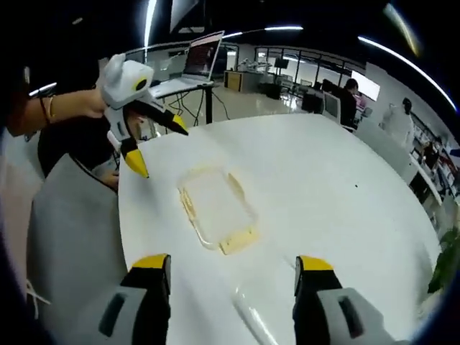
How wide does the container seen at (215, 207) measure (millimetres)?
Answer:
roughly 117 millimetres
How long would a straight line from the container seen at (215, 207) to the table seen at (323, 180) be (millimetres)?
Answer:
roughly 295 millimetres
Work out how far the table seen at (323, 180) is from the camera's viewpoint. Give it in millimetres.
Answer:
roughly 356 millimetres
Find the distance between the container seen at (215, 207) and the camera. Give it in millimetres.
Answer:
roughly 277 millimetres
